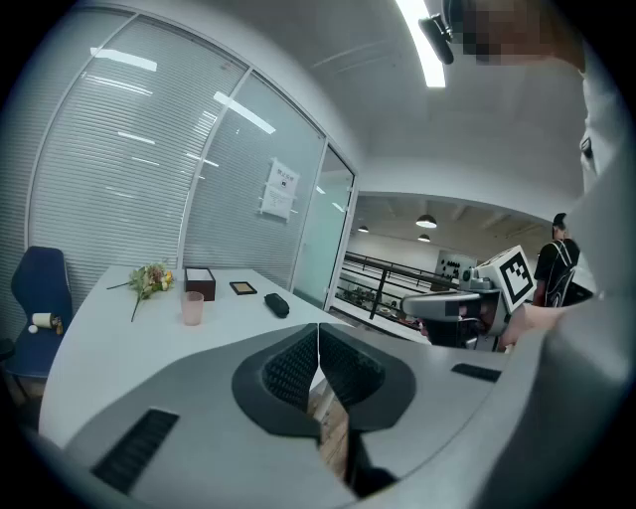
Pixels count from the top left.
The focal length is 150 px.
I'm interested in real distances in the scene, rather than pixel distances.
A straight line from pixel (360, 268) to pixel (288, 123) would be 2.68 metres long.
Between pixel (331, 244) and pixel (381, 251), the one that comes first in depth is pixel (331, 244).
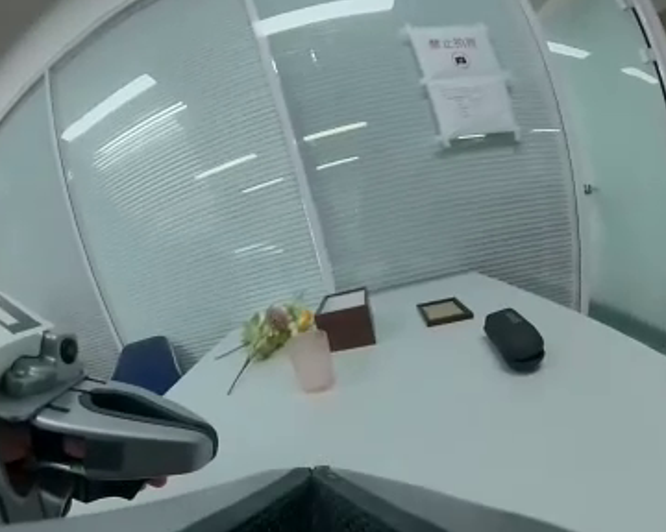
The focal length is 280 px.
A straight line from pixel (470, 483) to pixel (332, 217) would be 0.96 metres long.
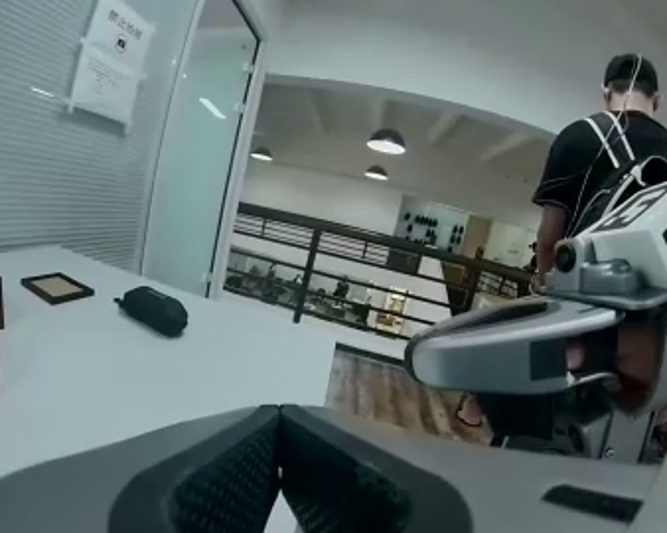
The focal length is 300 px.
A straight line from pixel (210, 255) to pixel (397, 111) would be 3.24 metres long.
